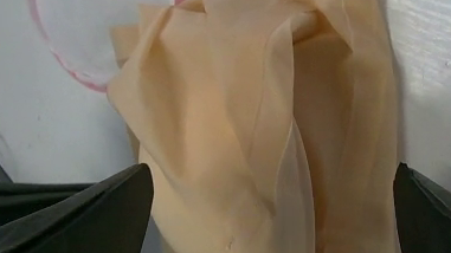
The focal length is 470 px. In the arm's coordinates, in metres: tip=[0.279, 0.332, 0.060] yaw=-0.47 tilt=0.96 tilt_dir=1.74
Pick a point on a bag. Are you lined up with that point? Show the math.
Bag: pixel (252, 89)
Where the gripper would land if lowered vertically: (284, 172)
Offset right in the picture ~ -0.010 m
Offset up in the picture ~ 0.027 m
Picture right, in the arm's axes = (cos(yaw), sin(yaw)) = (cos(-0.47), sin(-0.47)) = (0.892, -0.453)
Picture up, in the arm's axes = (-sin(yaw), cos(yaw)) = (0.453, 0.892)
Move = offset right * picture right + offset up * picture up = -0.010 * (0.892, -0.453) + 0.027 * (0.453, 0.892) = (0.003, 0.029) m
New position = tip + move = (0.279, 0.332) + (0.003, 0.029) = (0.282, 0.361) m
Distance to move = sqrt(0.003**2 + 0.029**2) = 0.029 m
Lined up (within 0.02 m)? 0.029 >= 0.02, so no
